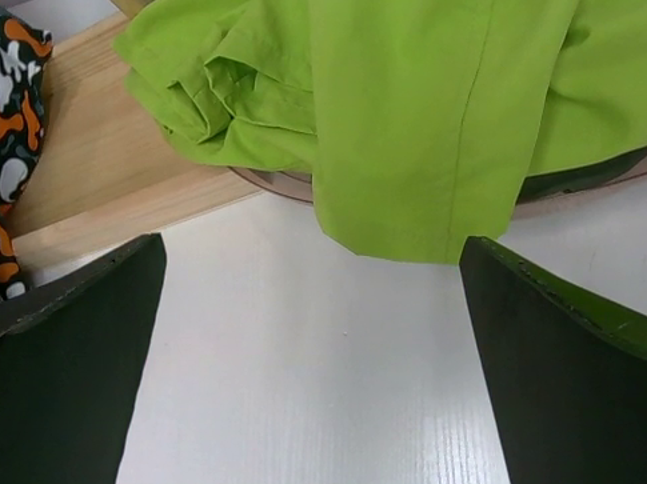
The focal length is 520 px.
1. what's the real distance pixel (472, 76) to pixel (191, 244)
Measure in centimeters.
The segment joining pixel (472, 76) and pixel (191, 244) has a length of 31.7 centimeters.
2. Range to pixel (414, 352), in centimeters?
The estimated depth of pixel (414, 352) from the camera is 38.6 centimeters.
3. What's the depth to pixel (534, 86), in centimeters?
Relative to the camera, pixel (534, 86) sits at a depth of 22.0 centimeters.
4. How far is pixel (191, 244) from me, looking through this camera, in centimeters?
The z-distance from the camera to pixel (191, 244) is 48.0 centimeters.
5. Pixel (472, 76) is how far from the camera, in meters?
The distance between the lens and pixel (472, 76) is 0.235 meters.
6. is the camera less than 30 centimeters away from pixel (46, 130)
no
